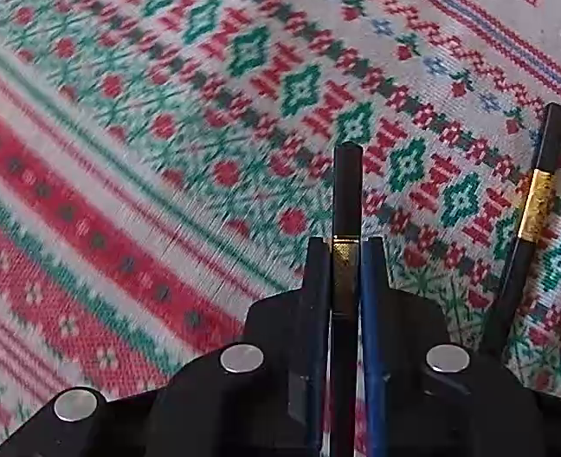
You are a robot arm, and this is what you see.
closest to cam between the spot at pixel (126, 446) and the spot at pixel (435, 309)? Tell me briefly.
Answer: Looks like the spot at pixel (126, 446).
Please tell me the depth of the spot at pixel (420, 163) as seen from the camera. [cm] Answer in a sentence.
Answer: The camera is 12.3 centimetres from the spot at pixel (420, 163).
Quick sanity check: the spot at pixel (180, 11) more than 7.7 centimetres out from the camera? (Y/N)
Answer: Y
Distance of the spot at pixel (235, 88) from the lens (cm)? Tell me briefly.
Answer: 12.5 centimetres, roughly.
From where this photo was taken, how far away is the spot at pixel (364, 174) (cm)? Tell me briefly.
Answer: About 12.4 centimetres from the camera.
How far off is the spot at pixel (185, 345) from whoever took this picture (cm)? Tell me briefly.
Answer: Close to 12.5 centimetres.
